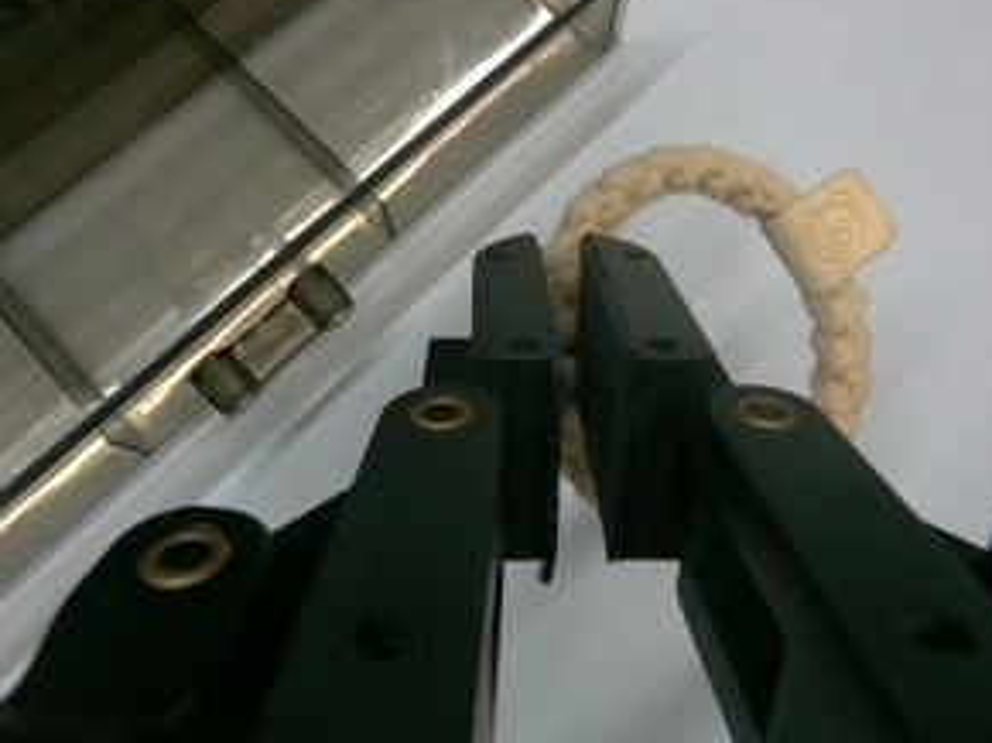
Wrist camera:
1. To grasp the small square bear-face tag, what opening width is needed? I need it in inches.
0.6 inches
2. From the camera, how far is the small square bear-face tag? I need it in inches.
4.1 inches
